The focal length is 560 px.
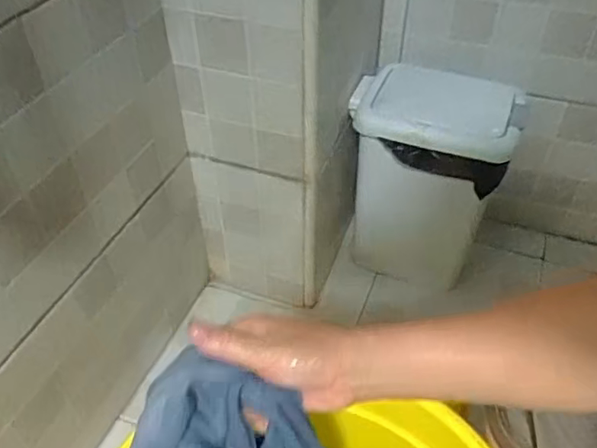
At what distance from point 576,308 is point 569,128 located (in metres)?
0.74

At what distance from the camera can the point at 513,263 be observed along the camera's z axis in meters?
1.08

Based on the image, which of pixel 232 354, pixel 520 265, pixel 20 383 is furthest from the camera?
pixel 520 265

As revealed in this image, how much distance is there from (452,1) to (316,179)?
43.8 centimetres

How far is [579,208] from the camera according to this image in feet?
3.60

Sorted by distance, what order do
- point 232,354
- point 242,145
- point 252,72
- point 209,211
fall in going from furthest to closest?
point 209,211, point 242,145, point 252,72, point 232,354

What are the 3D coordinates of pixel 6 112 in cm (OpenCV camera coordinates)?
(-27.4, -10.4, 53.6)

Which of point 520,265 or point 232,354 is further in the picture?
point 520,265

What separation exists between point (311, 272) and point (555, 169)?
50.1 cm

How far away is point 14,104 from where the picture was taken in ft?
1.78

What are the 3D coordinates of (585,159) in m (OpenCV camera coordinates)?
(0.521, -0.116, 1.026)

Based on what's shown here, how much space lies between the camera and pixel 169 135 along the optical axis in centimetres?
83.3

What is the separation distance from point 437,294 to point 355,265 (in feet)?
0.56

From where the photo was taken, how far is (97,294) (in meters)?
0.72

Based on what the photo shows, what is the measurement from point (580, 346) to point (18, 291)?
544 mm

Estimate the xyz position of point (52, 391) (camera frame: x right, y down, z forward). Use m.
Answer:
(-0.308, 0.210, 0.690)

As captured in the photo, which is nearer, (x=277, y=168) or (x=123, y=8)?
(x=123, y=8)

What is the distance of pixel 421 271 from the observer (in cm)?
104.4

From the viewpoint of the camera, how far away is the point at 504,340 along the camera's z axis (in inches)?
14.13

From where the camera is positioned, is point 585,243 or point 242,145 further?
point 585,243

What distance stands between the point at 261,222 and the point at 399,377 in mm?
571

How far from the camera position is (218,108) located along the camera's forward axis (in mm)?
800

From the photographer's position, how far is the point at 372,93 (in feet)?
2.92
